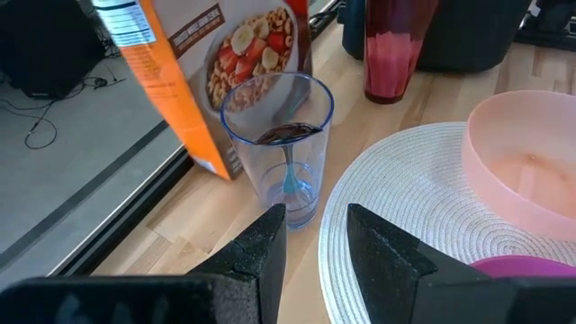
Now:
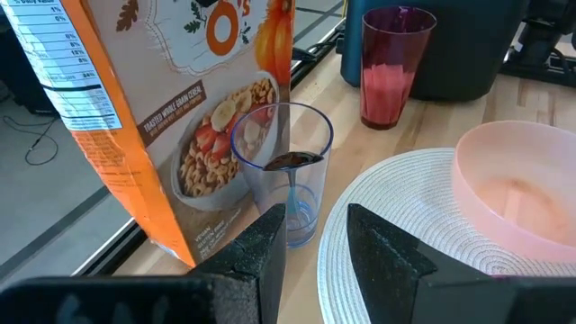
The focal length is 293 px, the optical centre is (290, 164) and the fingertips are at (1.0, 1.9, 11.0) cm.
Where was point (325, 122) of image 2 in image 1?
[326, 94]
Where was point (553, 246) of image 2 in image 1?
[569, 223]
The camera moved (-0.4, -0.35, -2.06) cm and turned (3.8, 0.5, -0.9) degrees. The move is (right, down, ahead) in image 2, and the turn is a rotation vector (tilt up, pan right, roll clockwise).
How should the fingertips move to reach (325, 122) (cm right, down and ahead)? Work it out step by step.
Same point in image 1: (326, 94)
Lens distortion: small
Without the rotation = (326, 94) rotated by (-3.8, -0.5, 0.9) degrees = (324, 115)
Parallax in y = 115 - 122 = -7 px, too small to triangulate
Depth ~ 25.5 cm
Right of the camera = (x - centre x) * depth / focal length = (325 - 290) * 25.5 / 293 = 3.0 cm
Down from the camera = (y - centre y) * depth / focal length = (122 - 164) * 25.5 / 293 = -3.7 cm
Offset = (right, down, depth) - fingertips = (3.0, -3.7, 25.5) - (1.0, 1.9, 11.0) = (2.0, -5.6, 14.5) cm
Between the fingers? no
